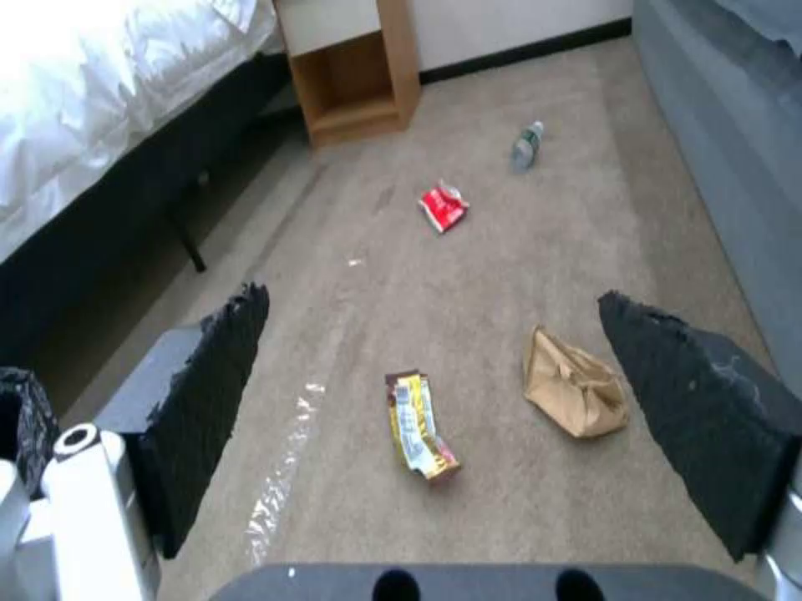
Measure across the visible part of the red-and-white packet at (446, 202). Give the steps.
Actual span ≈ 10.5 cm
Edges: (427, 217), (460, 193)
Span in pixels = √((460 - 427)² + (217 - 193)²) = 41 px
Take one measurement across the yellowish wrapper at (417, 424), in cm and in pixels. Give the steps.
Actual span ≈ 7.0 cm
Edges: (392, 434), (433, 418)
Span in pixels = √((433 - 392)² + (434 - 418)²) = 44 px
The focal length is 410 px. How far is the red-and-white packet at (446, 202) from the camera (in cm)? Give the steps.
Distance from the camera = focal length × actual span / span in pixels = 410 × 10.5 / 41 = 105.0 cm
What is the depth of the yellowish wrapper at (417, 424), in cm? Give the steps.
Distance from the camera = focal length × actual span / span in pixels = 410 × 7.0 / 44 = 65.2 cm
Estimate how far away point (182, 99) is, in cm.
114.5
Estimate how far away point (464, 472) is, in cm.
60.2
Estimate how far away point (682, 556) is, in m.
0.46
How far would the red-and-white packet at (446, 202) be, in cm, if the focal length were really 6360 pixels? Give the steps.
Distance from the camera = focal length × actual span / span in pixels = 6360 × 10.5 / 41 = 1628.8 cm
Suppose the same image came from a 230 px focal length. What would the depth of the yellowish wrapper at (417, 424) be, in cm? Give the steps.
Distance from the camera = focal length × actual span / span in pixels = 230 × 7.0 / 44 = 36.6 cm
